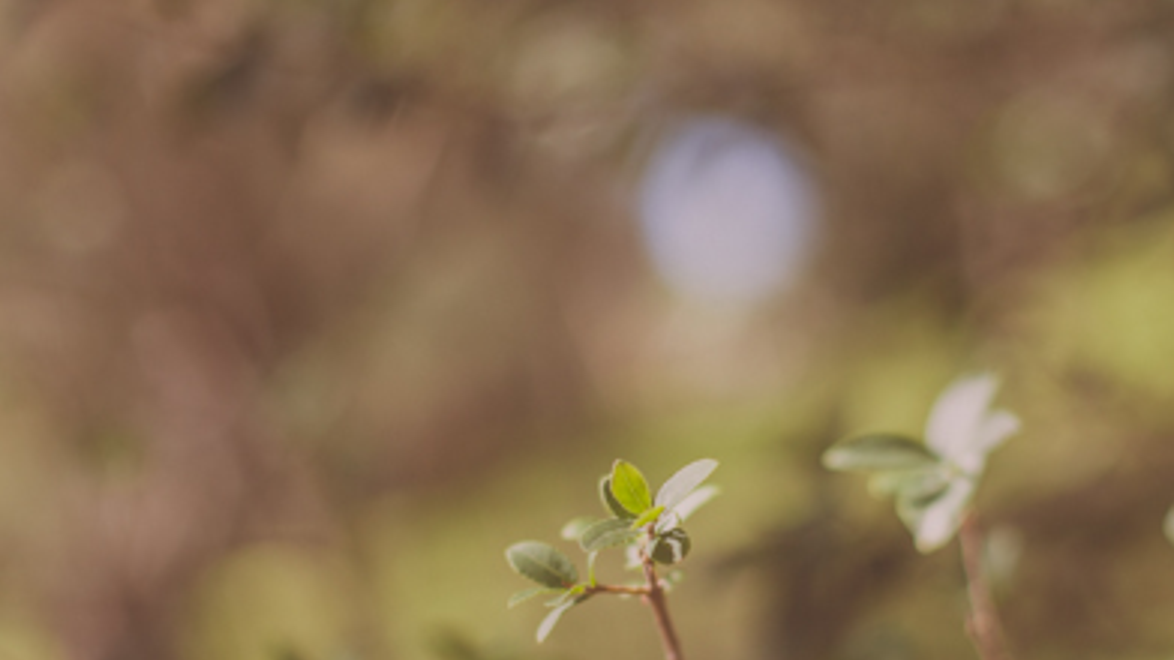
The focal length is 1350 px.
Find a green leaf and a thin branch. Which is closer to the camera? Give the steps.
Green leaf: pixel (878, 454), depth ≈ 23.3 cm
Thin branch: pixel (989, 646), depth ≈ 26.5 cm
Depths: 23.3 < 26.5
Closer: green leaf
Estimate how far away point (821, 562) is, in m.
0.355
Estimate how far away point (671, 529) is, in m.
0.190
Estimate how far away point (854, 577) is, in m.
0.358
